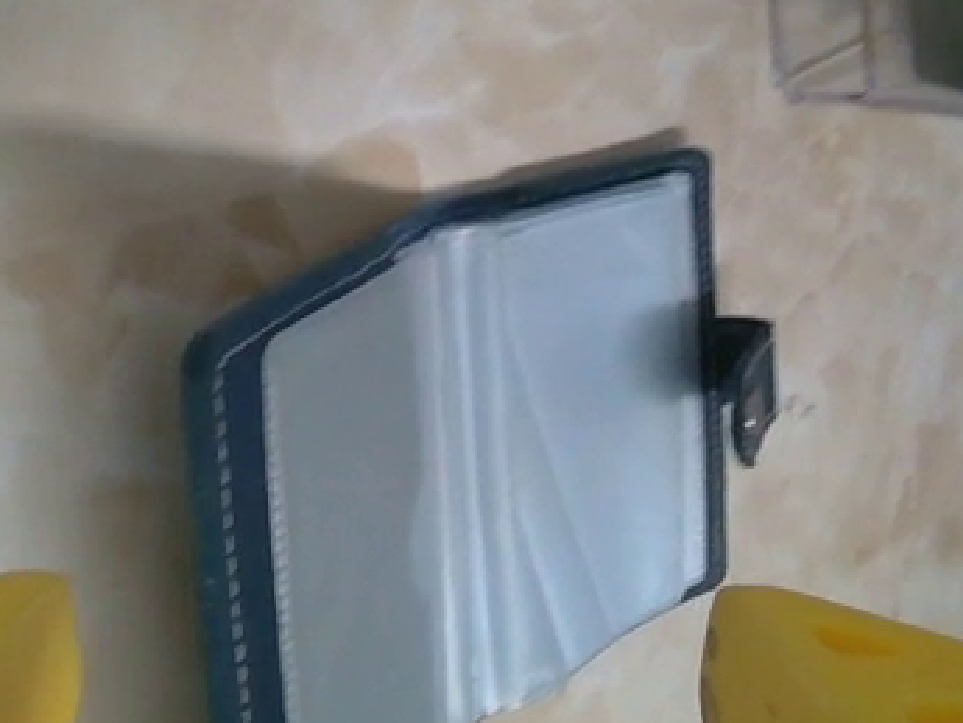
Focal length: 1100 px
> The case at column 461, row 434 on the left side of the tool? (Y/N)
N
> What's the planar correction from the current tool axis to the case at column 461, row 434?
right 1.2 cm, then down 4.6 cm
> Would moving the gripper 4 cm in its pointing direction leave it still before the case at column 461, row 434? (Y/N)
Y
